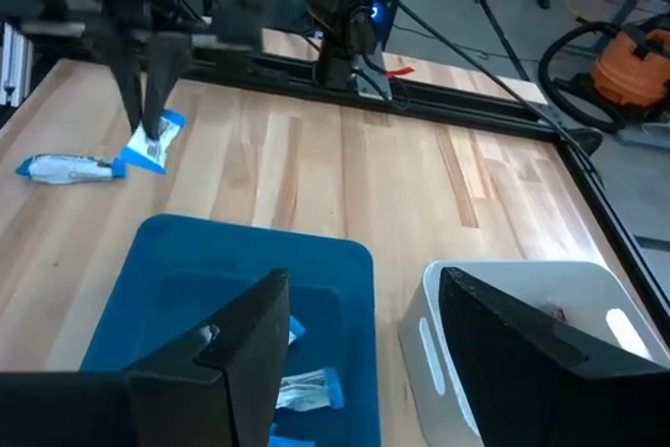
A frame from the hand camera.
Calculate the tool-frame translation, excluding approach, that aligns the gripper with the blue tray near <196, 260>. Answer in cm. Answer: It's 13.3 centimeters to the left and 10.0 centimeters down in the gripper's frame.
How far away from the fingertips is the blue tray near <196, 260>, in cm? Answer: 27.6 centimeters in a straight line.
